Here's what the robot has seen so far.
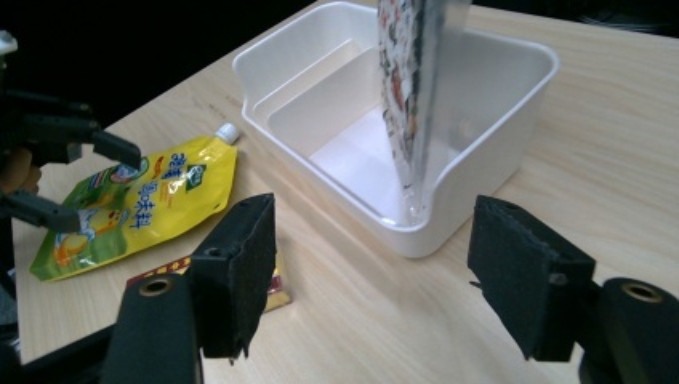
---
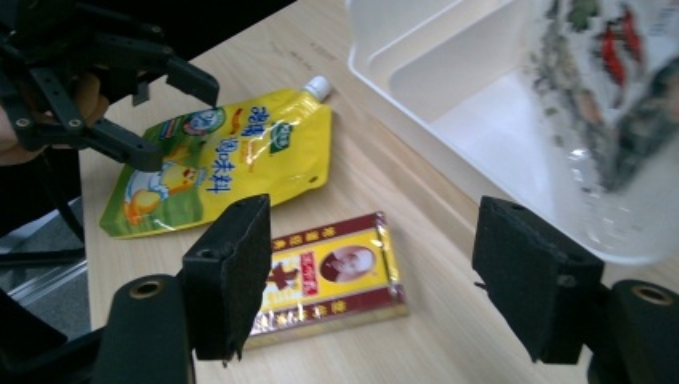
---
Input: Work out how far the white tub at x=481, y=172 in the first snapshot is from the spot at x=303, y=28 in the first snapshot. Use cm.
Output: 23.3 centimeters.
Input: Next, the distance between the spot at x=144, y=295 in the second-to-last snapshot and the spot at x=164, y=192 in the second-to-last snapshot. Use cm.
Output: 30.5 centimeters.
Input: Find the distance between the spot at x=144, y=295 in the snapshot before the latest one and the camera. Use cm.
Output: 6.3 centimeters.
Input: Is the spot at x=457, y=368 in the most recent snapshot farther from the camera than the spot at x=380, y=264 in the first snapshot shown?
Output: Nope.
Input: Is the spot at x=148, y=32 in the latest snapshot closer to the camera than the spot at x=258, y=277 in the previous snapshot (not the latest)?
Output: Nope.
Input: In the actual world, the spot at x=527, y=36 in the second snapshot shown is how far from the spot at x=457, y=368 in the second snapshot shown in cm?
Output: 23.3 centimeters.
